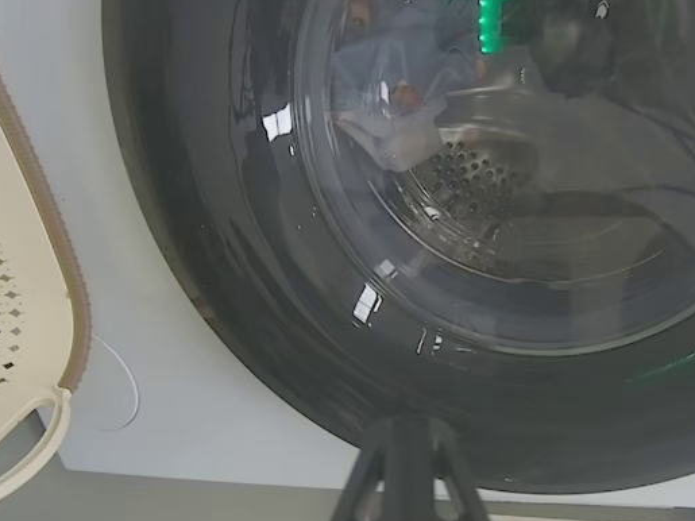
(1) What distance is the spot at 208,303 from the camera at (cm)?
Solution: 41.3 cm
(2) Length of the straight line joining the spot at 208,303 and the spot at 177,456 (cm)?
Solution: 20.5 cm
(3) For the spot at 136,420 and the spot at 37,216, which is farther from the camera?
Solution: The spot at 136,420
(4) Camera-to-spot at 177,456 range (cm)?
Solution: 55.3 cm
